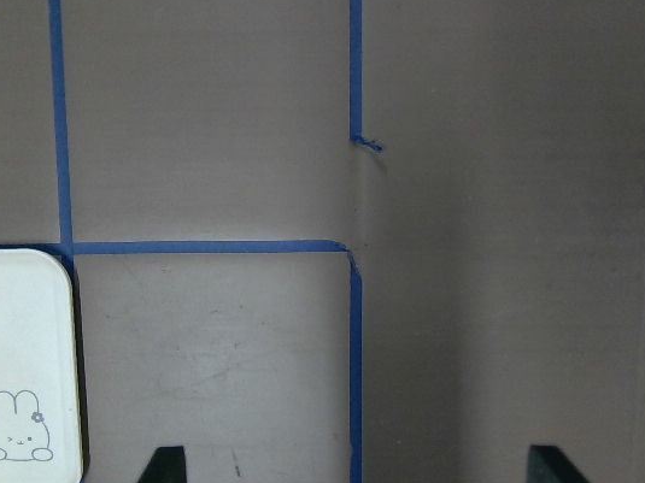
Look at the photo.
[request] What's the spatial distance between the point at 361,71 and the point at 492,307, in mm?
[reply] 221 millimeters
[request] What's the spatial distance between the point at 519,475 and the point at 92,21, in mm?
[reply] 516 millimeters
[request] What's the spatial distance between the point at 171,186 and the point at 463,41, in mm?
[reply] 261 millimeters
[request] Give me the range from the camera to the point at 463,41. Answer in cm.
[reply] 44.7 centimeters
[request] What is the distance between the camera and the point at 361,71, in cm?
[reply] 44.9 centimeters
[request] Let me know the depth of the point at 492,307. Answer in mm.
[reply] 464 millimeters
